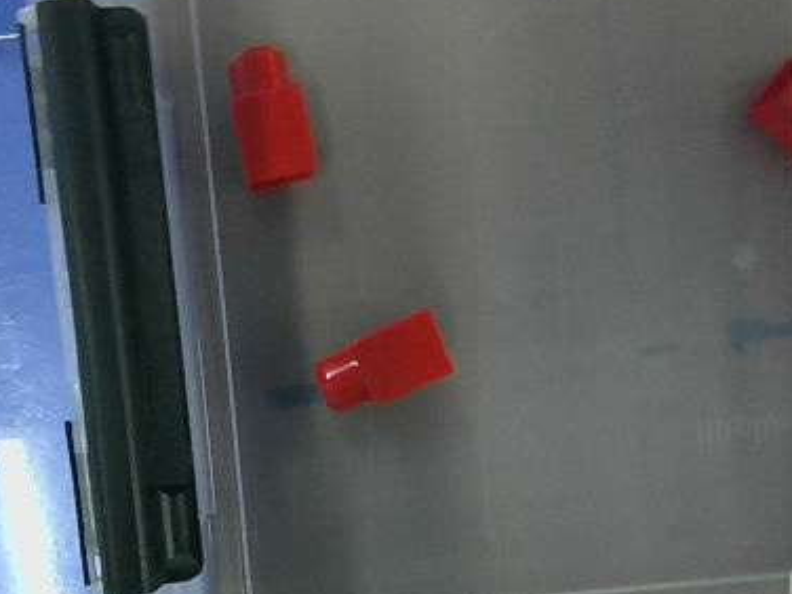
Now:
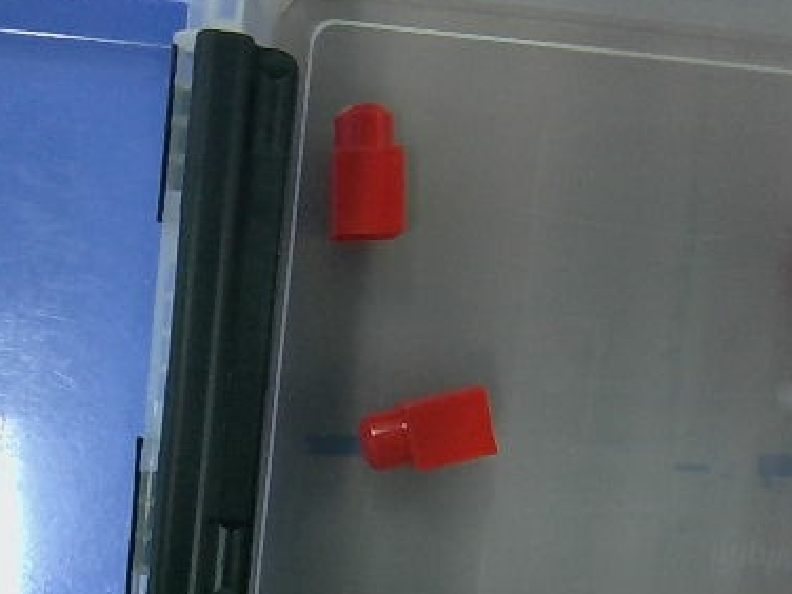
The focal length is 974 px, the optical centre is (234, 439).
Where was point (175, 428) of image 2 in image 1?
[95, 404]
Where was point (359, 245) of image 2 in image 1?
[279, 191]
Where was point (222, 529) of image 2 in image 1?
[163, 496]
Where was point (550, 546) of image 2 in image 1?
[531, 455]
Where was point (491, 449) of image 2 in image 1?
[447, 369]
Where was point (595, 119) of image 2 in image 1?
[494, 16]
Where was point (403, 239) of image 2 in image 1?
[323, 176]
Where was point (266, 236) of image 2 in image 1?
[148, 197]
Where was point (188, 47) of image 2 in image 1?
[32, 23]
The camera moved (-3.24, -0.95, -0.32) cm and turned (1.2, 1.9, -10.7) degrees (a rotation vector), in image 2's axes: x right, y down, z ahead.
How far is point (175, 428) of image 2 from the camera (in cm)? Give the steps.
In image 1: (95, 404)
Lens distortion: small
Without the rotation = (95, 404) rotated by (-1.2, -1.9, 10.7) degrees = (69, 396)
Parallax in x = 69 − 175 = -106 px
Pixels from centre = 69 − 234 = -165 px
Depth = (focal length × move right − pixels from centre × move ahead) / parallax = (974 × (-3.24) − (-165) × (-0.32)) / (-106) = (-3155.76 − 52.8) / (-106) = -3208.56 / (-106) = 30.3 cm
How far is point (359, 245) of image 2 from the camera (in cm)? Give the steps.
In image 1: (279, 191)
Lens distortion: small
Without the rotation = (279, 191) rotated by (-1.2, -1.9, 10.7) degrees = (290, 222)
Parallax in x = 290 − 359 = -69 px
Pixels from centre = 290 − 234 = 56 px
Depth = (focal length × move right − pixels from centre × move ahead) / parallax = (974 × (-3.24) − 56 × (-0.32)) / (-69) = (-3155.76 − (-17.92)) / (-69) = -3137.84 / (-69) = 45.5 cm
